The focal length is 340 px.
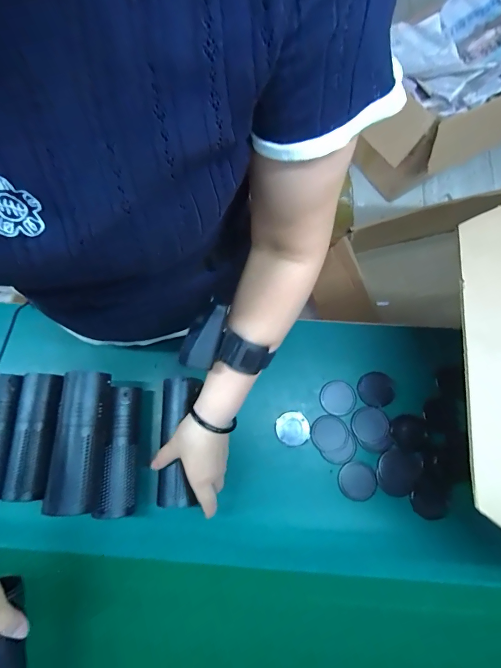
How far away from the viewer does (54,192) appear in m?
0.184

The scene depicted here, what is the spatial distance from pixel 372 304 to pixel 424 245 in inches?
14.40

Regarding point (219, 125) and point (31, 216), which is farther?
point (31, 216)

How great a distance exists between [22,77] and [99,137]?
3.5 cm

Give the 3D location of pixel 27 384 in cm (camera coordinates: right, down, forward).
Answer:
(-30.5, 7.0, 47.0)

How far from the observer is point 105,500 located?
1.405ft

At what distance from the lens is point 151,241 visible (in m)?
0.213

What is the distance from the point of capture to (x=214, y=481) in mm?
418

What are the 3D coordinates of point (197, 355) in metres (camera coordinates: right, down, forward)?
(-0.054, 0.022, 0.346)

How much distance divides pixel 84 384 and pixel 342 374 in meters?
0.352

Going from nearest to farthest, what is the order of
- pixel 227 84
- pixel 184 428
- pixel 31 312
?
pixel 227 84
pixel 184 428
pixel 31 312

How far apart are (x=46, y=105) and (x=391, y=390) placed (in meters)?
0.493

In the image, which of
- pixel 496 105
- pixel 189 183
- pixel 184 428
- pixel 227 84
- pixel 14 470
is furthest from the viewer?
pixel 496 105

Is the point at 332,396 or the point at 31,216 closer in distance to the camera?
the point at 31,216

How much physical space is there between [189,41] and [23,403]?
474mm

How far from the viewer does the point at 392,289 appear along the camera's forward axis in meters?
1.136

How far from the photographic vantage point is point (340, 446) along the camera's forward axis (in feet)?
1.605

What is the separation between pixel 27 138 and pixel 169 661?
0.673m

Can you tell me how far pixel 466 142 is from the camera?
3.684ft

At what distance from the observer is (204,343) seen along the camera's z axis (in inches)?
13.63

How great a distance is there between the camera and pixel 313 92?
19.0 cm

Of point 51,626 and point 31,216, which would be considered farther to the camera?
point 51,626

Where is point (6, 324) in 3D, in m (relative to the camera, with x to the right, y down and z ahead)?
(-0.424, -0.017, 0.595)
